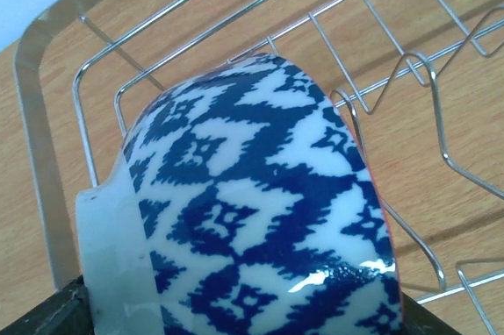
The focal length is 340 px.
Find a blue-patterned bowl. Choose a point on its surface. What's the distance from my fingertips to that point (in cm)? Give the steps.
Where the fingertips would meet: pixel (233, 290), depth ≈ 9.5 cm
Blue-patterned bowl: pixel (251, 224), depth ≈ 6.4 cm
Forward = object depth - fingertip depth = 6.4 - 9.5 = -3.1 cm
Right of the fingertips ≈ 0.3 cm
Down from the fingertips ≈ -2.4 cm
Straight-line distance = sqrt(forward^2 + right^2 + down^2) = sqrt((-3.1)^2 + 0.3^2 + (-2.4)^2) = 3.9 cm
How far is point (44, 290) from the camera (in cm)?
27.5
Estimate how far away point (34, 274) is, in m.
0.281
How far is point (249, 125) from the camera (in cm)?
7.0
